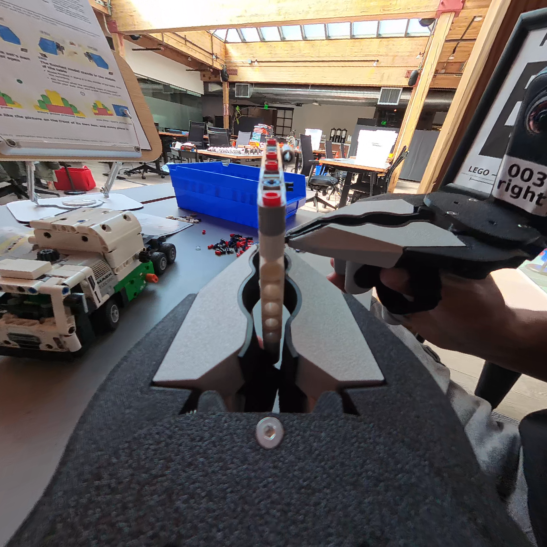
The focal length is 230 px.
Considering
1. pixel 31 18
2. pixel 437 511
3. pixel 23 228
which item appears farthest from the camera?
pixel 31 18

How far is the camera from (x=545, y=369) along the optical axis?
0.20m

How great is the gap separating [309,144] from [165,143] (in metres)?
3.27

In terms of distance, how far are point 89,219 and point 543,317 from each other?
1.347 feet

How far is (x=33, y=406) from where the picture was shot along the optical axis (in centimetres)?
16.2

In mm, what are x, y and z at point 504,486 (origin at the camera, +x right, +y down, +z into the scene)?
(244, 225, 243)

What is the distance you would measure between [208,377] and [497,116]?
2.333 feet

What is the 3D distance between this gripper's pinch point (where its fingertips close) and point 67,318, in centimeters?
16.1

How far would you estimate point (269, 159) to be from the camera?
9.1cm

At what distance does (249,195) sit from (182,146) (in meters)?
2.91

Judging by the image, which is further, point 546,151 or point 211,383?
point 546,151

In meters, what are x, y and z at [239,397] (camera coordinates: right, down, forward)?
(-0.019, 0.067, 0.124)

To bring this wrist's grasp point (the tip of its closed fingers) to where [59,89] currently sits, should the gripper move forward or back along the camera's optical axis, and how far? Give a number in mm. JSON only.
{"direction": "forward", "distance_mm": 266}

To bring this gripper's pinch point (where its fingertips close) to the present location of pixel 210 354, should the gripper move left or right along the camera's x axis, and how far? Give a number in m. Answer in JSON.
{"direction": "left", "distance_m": 0.019}

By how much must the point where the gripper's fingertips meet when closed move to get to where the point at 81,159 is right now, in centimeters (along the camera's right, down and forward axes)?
(-35.9, -19.8, 27.8)

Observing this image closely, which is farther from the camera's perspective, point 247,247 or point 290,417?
point 247,247

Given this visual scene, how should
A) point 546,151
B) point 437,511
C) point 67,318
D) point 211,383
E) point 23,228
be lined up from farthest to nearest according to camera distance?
1. point 23,228
2. point 67,318
3. point 546,151
4. point 211,383
5. point 437,511

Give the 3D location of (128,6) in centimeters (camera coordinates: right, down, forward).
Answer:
(-300.3, -555.4, 476.7)

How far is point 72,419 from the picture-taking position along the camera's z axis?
0.16 m

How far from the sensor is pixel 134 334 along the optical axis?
0.23 m

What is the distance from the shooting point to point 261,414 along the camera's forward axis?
5.3cm

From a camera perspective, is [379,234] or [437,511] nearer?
[437,511]

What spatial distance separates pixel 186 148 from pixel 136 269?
3.14m

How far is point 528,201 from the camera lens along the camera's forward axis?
5.95 inches

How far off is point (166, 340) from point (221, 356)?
0.02m

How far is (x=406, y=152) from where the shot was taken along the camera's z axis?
304.2 centimetres

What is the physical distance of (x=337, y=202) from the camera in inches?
151.08
